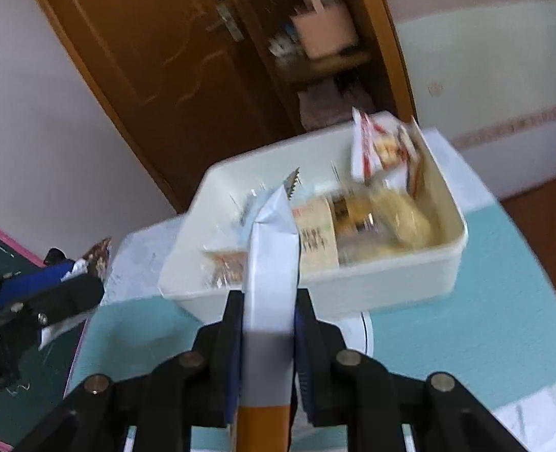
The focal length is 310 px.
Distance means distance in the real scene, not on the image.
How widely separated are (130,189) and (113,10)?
0.931 metres

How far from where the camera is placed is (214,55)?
4.143 ft

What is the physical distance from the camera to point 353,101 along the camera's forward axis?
3.552 feet

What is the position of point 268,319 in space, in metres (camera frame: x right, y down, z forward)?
(-0.003, 0.032, 0.103)

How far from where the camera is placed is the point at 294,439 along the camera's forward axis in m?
0.234

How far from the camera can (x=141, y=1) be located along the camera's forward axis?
3.441 feet

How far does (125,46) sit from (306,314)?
1595 mm

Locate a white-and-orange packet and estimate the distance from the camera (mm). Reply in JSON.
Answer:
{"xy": [269, 325], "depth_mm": 102}

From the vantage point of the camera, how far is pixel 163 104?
1.416 meters

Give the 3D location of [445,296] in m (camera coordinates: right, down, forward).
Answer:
(0.167, 0.070, 0.273)

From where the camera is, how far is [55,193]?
1.000m

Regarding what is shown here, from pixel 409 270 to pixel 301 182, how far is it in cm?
27.0

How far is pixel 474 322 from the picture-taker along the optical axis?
0.241m

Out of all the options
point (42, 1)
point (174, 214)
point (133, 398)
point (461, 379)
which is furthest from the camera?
point (174, 214)

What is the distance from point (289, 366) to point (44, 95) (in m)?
1.487

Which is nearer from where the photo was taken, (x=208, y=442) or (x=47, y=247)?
(x=208, y=442)

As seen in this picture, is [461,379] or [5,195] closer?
[461,379]

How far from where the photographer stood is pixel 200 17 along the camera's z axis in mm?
1132
